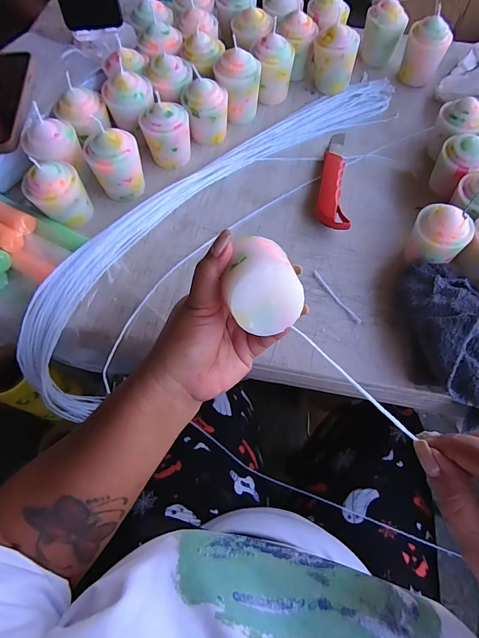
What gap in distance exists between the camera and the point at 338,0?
0.526 meters

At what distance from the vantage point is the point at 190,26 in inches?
20.65

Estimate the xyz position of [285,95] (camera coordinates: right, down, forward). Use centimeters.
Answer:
(6.7, -31.4, 54.1)

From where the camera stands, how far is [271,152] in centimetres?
51.1

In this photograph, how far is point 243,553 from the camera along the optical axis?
236 mm

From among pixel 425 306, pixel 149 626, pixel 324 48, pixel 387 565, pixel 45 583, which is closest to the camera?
pixel 149 626

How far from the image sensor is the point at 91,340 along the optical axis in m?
0.421

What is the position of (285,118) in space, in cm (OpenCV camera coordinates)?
(6.5, -27.4, 52.7)

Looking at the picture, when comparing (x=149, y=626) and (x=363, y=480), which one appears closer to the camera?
(x=149, y=626)

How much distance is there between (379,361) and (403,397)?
0.045m

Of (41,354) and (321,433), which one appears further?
(321,433)

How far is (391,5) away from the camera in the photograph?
0.517 meters

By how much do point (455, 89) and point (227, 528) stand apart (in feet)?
2.055

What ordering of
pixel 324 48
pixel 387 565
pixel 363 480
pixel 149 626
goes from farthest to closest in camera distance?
pixel 324 48 > pixel 363 480 > pixel 387 565 > pixel 149 626

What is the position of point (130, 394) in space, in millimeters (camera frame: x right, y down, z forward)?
(-79, 56, 278)

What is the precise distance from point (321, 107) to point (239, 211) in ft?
0.686

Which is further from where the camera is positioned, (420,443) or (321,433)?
(321,433)

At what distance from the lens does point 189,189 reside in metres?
0.468

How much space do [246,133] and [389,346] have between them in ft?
1.148

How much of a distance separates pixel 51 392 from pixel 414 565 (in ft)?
1.487

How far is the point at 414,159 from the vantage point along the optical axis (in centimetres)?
50.0

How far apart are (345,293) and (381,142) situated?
0.249 metres

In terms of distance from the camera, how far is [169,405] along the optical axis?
0.919 ft
